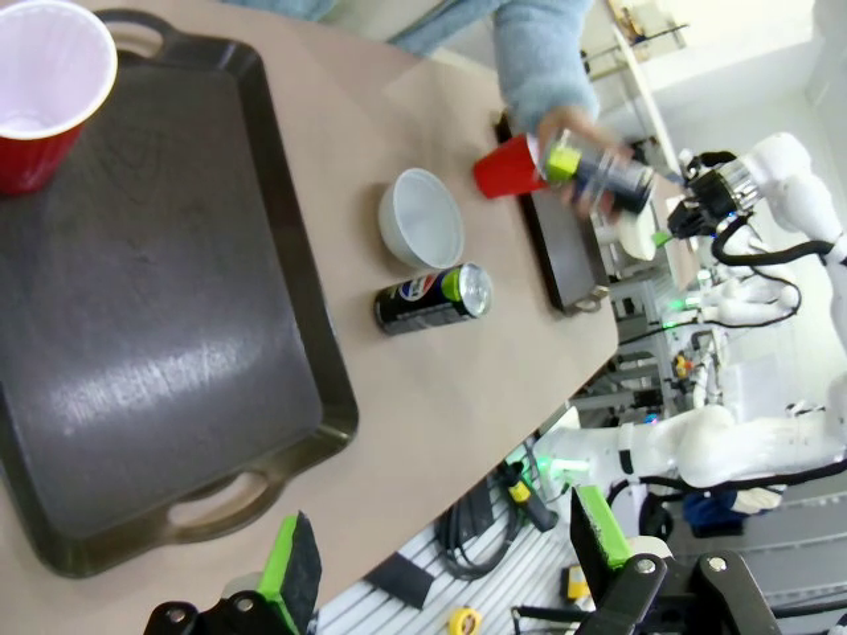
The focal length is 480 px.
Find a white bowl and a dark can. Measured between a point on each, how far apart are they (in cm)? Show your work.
White bowl: at (421, 228), depth ≈ 57.0 cm
Dark can: at (451, 296), depth ≈ 44.1 cm
Difference in the image plane ≈ 9.5 cm
Depth difference = 57.0 - 44.1 = 12.9 cm
Straight-line distance = √(difference in the image plane² + depth difference²) = √(9.5² + 12.9²) = 16.0 cm
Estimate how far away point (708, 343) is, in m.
2.522
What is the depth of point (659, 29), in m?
3.945
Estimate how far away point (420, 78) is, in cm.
68.3
